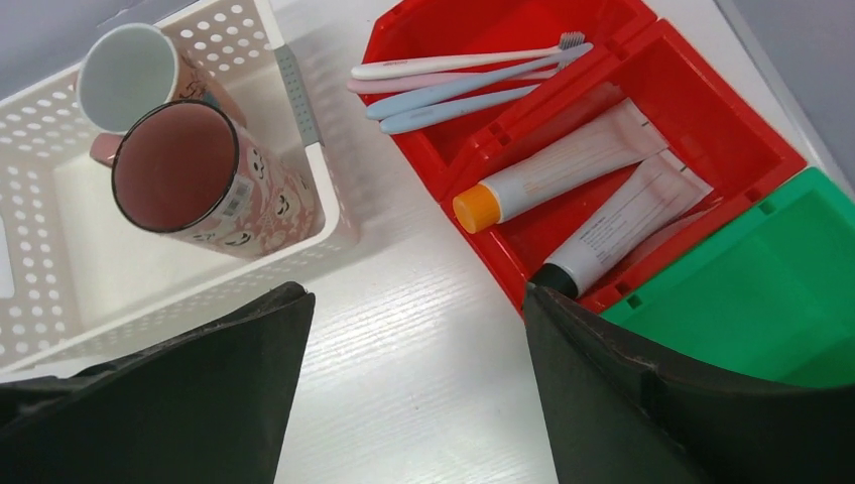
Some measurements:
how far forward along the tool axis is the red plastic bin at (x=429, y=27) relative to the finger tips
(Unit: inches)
The red plastic bin at (x=429, y=27): 9.6 in.
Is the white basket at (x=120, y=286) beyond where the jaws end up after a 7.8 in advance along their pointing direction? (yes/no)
No.
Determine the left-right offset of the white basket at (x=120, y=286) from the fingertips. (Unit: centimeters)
Best guess: 27.2 cm to the left.
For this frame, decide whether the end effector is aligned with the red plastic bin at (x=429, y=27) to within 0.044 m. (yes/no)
Yes.
